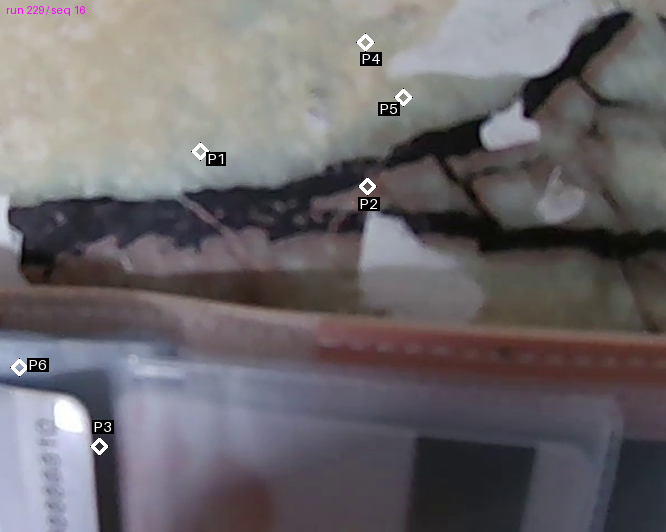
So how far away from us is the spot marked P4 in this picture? 86 millimeters
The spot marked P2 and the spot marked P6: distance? 47 millimeters
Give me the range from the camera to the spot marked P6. 86 millimeters
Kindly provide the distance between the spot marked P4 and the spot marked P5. 8 millimeters
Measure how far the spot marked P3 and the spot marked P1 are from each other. 38 millimeters
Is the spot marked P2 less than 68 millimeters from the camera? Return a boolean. false
